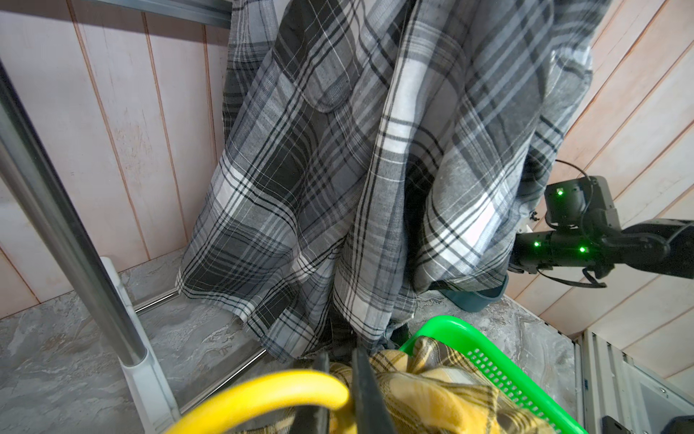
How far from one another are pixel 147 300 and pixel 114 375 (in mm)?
103

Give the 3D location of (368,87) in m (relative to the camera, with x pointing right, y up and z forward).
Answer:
(0.017, 0.079, 0.151)

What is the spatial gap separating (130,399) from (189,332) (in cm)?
9.1

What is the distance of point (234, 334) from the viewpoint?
1.252 feet

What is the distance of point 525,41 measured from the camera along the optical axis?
10.5 cm

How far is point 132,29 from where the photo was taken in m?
0.300

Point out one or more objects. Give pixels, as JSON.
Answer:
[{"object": "yellow hanger", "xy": [263, 391]}]

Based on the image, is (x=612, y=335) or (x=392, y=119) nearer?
(x=392, y=119)

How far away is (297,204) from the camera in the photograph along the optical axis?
0.255 meters

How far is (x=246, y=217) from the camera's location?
26.6cm

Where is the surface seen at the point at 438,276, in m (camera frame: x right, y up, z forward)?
(0.069, -0.036, 0.172)

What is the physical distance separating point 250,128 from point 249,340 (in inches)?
11.97

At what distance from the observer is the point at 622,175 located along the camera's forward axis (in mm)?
477

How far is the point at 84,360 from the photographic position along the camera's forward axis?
315 mm

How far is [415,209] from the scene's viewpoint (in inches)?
7.06

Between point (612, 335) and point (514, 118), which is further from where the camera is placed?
point (612, 335)

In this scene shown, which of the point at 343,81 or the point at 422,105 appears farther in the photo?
the point at 343,81

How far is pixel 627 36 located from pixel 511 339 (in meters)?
0.558
